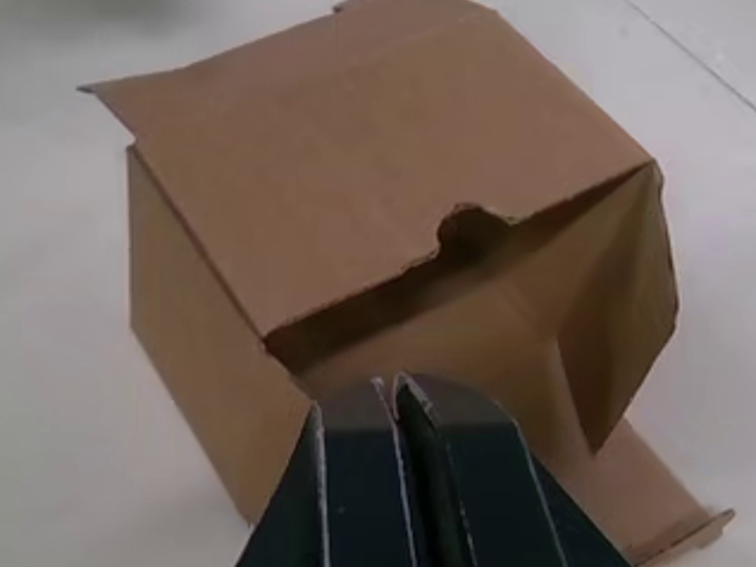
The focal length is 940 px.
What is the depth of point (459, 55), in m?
0.227
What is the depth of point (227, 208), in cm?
19.6
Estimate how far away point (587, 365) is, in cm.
22.2
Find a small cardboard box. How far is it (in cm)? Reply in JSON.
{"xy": [378, 189], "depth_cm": 20.2}
